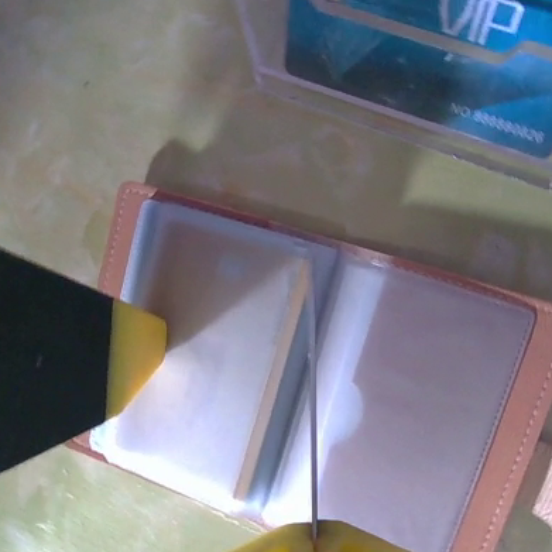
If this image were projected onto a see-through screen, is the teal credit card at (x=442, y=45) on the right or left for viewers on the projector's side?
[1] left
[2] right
[2] right
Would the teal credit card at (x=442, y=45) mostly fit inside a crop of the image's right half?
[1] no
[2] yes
[2] yes
